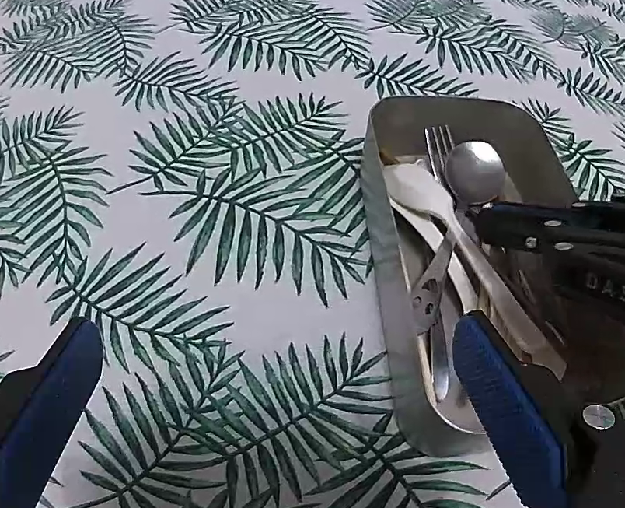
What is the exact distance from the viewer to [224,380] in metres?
0.24

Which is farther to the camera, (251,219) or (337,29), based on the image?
(337,29)

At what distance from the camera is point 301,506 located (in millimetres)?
205

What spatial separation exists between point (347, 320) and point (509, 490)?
13.1 cm

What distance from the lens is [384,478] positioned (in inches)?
8.49

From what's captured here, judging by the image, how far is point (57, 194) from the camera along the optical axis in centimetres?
29.6

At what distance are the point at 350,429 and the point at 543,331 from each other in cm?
11.5

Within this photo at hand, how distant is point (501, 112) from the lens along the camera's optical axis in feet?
0.98

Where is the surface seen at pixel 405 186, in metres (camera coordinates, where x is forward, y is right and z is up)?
(0.285, 0.057, 0.040)

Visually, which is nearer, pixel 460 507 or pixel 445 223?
pixel 460 507

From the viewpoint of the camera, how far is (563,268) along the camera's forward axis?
0.502ft

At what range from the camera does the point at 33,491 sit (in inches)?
2.96

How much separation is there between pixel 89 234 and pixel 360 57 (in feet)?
0.92

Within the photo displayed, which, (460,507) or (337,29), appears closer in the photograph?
(460,507)

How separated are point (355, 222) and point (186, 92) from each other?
180 millimetres

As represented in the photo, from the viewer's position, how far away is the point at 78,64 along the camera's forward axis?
381 millimetres

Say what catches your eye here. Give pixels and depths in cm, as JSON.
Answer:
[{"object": "palm-leaf printed tablecloth", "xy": [125, 166], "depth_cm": 31.4}]

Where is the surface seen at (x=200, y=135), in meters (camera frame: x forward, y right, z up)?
(0.335, -0.082, 0.086)
